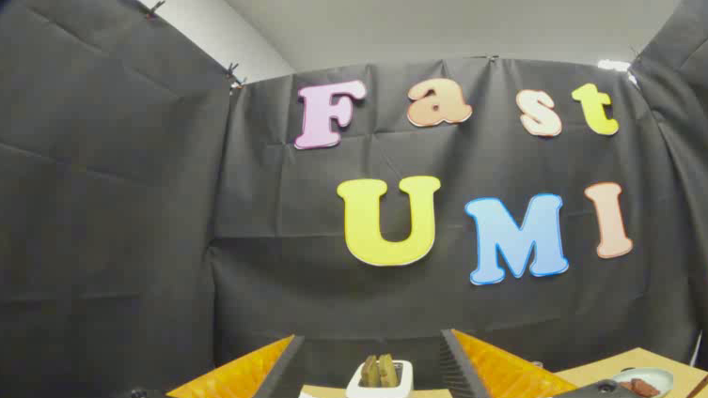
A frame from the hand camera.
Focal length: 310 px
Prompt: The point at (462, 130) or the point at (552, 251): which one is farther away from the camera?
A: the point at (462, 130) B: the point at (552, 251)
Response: A

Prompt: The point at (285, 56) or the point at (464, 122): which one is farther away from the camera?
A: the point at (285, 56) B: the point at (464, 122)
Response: A

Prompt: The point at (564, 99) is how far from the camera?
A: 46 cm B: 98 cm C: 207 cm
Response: B

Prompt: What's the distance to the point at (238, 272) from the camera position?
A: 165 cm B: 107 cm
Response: B

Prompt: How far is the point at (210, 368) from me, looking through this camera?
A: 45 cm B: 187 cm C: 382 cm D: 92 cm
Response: D

